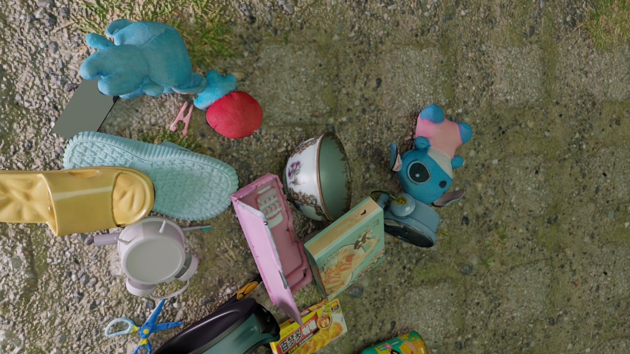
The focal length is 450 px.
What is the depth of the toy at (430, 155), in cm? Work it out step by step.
Edges: (434, 104), (435, 206)
True size across the view ≈ 20.1 cm
Size in pixels = √((435 - 434)² + (206 - 104)²) = 102 px
Depth = focal length · true size / size in pixels = 450 · 20.1 / 102 = 88.7 cm
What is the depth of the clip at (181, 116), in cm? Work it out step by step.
Edges: (186, 101), (173, 131)
True size across the view ≈ 5.6 cm
Size in pixels = √((186 - 173)² + (131 - 101)²) = 33 px
Depth = focal length · true size / size in pixels = 450 · 5.6 / 33 = 76.4 cm
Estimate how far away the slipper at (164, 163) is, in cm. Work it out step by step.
Edges: (65, 145), (230, 203)
True size across the view ≈ 28.6 cm
Size in pixels = √((230 - 65)² + (203 - 145)²) = 175 px
Depth = focal length · true size / size in pixels = 450 · 28.6 / 175 = 73.5 cm
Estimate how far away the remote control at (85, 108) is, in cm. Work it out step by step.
Edges: (98, 79), (62, 137)
True size across the view ≈ 11.0 cm
Size in pixels = √((98 - 62)² + (137 - 79)²) = 68 px
Depth = focal length · true size / size in pixels = 450 · 11.0 / 68 = 72.8 cm
